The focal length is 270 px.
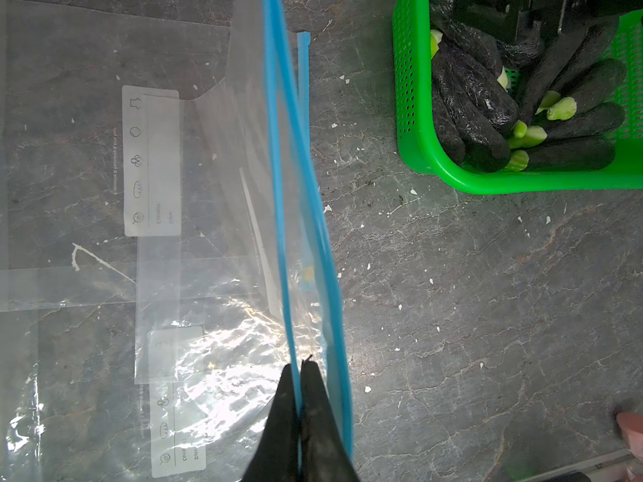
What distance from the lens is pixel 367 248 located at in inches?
12.65

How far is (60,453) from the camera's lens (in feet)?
0.801

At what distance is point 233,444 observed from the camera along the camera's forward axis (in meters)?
0.287

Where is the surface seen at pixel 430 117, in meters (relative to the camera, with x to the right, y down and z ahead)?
(0.091, -0.098, 0.232)

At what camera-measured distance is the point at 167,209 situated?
0.859 ft

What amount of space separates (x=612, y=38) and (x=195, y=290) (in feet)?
1.915

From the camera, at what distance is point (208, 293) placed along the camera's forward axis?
0.275m

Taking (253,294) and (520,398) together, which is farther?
(520,398)

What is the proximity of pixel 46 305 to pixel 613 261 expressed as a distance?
705mm

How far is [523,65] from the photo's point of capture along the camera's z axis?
0.348 metres

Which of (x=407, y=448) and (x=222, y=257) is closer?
(x=222, y=257)

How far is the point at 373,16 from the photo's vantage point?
0.315m

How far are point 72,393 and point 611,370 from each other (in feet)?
2.221

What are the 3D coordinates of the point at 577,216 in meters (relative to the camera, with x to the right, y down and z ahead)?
(0.355, -0.033, 0.405)

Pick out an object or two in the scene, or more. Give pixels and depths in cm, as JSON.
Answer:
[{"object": "table", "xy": [459, 292], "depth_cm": 35.5}]

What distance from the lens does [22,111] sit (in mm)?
225

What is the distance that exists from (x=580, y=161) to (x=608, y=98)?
88mm
